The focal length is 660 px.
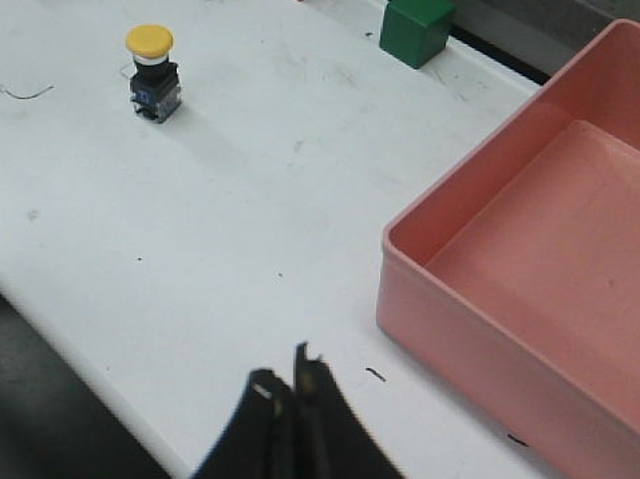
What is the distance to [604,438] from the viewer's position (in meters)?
0.36

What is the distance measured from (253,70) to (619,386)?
406mm

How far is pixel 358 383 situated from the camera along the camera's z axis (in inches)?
17.64

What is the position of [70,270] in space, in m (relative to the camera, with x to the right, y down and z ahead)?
(-0.184, 0.023, 0.476)

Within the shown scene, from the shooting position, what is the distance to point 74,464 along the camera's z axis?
1131mm

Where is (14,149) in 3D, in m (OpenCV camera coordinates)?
(-0.256, -0.076, 0.539)

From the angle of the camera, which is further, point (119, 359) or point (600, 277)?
point (600, 277)

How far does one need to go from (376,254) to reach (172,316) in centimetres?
16.2

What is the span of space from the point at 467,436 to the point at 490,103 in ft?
1.06

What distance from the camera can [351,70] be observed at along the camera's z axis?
63.8 cm

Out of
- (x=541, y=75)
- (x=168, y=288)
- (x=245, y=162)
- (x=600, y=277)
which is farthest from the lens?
(x=541, y=75)

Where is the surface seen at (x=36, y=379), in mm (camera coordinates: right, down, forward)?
(-531, 262, 1213)

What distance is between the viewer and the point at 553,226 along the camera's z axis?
21.07 inches

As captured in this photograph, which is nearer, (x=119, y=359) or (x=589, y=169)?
(x=119, y=359)

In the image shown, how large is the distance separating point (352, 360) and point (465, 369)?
0.252ft

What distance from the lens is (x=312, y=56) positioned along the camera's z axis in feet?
2.11

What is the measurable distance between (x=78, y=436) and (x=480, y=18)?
96.0cm

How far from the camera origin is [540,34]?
0.61 m

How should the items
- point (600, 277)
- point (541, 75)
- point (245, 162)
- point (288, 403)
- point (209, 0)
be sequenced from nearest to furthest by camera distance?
point (288, 403)
point (600, 277)
point (245, 162)
point (541, 75)
point (209, 0)

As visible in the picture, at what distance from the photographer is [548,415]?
1.276 feet

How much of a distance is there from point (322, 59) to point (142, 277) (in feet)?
0.96

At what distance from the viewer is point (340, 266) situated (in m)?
0.50

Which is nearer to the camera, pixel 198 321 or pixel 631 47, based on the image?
pixel 198 321
